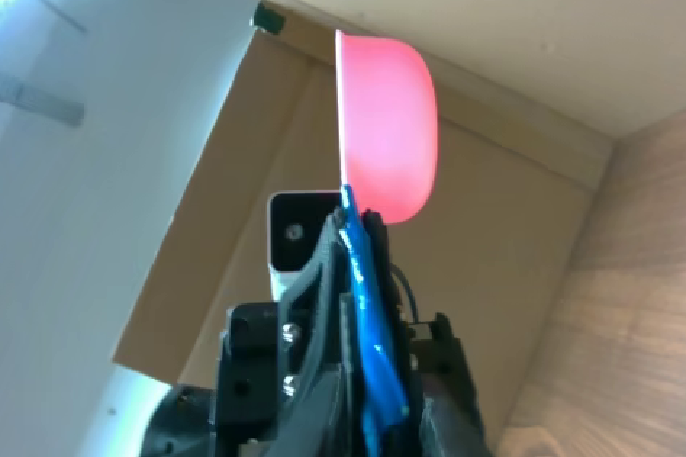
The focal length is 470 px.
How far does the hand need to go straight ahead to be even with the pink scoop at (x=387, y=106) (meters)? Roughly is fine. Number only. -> 0.08
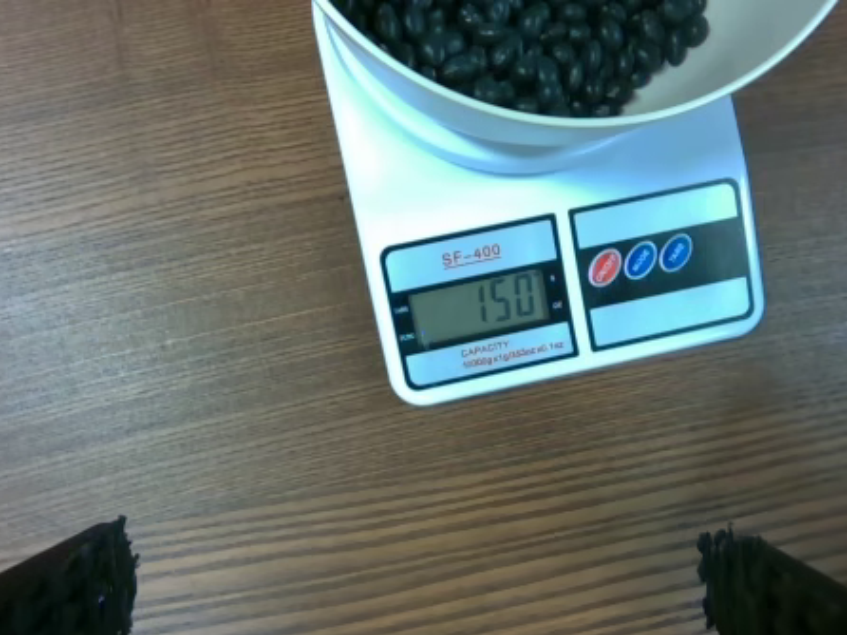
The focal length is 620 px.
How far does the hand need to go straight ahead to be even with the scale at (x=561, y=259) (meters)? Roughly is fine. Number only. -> 0.16
